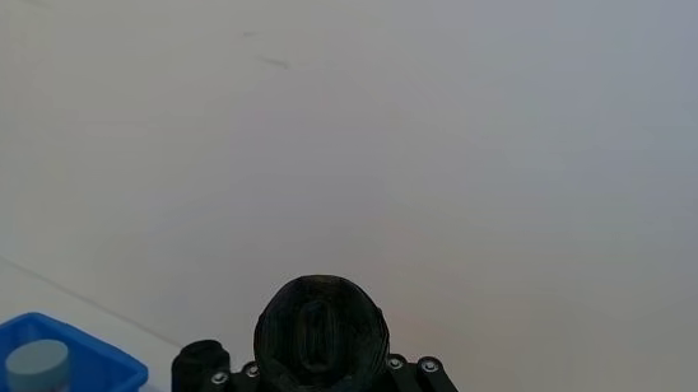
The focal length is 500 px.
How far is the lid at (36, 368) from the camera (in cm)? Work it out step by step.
Physical size ≈ 4.5 cm
Endpoints: (36, 341), (36, 391)
Apparent size = 391 - 341 = 50 px
Distance from the camera = focal length * physical size / apparent size = 500 * 4.5 / 50 = 45.0 cm
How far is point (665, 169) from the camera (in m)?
0.32
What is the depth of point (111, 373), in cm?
47.2
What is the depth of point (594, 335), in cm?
36.2
